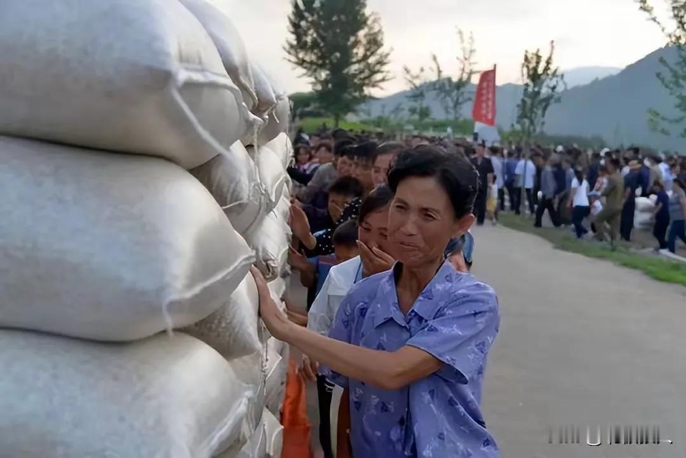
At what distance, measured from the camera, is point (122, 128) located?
4.61ft

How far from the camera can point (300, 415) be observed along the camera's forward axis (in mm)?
3547

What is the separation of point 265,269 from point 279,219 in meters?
1.18

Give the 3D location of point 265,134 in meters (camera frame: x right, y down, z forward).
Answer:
(-0.30, -0.36, 3.12)

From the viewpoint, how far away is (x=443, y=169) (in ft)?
5.77

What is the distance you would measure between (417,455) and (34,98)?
3.33 ft

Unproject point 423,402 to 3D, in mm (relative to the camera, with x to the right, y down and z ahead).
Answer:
(169, 366, 1716)

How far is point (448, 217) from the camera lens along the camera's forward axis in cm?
177

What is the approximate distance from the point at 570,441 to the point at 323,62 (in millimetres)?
32723

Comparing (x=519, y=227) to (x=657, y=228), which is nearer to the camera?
(x=657, y=228)

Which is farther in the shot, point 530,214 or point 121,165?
point 530,214

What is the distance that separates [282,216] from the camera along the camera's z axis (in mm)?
4160

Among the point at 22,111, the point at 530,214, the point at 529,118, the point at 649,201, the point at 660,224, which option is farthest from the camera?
the point at 529,118

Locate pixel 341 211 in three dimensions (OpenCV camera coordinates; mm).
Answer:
(-8, -93, 4320)

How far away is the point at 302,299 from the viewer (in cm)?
650

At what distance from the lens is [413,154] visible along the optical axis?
1.79 meters

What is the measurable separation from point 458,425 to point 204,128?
80 centimetres

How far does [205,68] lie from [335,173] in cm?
459

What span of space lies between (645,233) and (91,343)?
13.8 m

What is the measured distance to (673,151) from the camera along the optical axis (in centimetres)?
2386

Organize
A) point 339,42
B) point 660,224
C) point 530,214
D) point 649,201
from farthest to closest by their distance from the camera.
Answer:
1. point 339,42
2. point 530,214
3. point 649,201
4. point 660,224

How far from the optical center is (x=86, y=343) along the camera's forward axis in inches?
56.3
